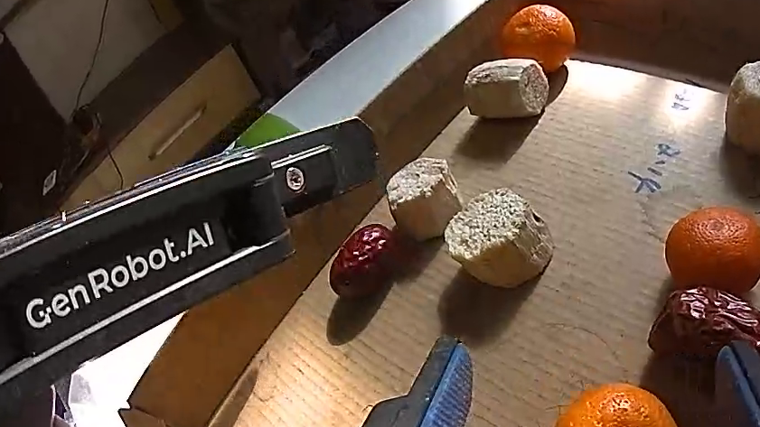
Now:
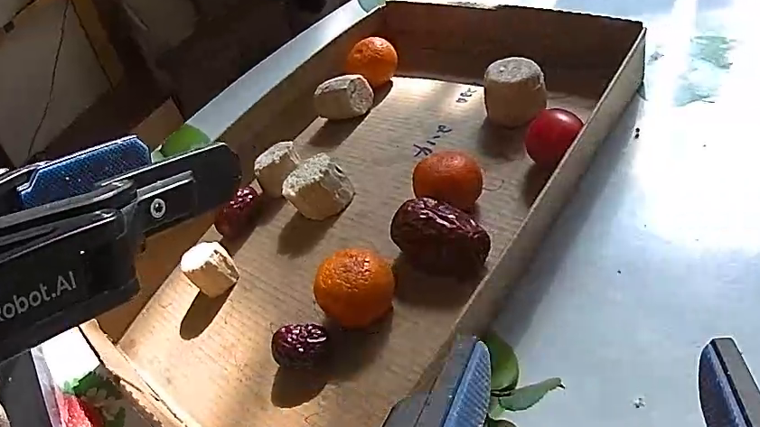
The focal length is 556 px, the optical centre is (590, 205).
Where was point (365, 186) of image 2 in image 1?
[567, 236]
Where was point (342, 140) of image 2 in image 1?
[511, 152]
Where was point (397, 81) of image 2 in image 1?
[575, 67]
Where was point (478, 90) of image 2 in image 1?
[701, 94]
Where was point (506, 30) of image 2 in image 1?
[730, 13]
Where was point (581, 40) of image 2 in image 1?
out of view
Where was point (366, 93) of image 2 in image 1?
[541, 86]
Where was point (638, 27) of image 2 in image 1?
out of view
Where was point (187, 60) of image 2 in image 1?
[249, 6]
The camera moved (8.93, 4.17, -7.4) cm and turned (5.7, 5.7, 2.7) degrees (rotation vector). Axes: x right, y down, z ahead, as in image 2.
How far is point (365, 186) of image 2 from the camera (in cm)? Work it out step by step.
Same point in image 1: (567, 236)
Lens distortion: too large to triangulate
Depth by eye ≈ 27.1 cm
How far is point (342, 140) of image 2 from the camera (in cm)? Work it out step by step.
Same point in image 1: (511, 152)
Lens distortion: too large to triangulate
Depth by eye ≈ 30.3 cm
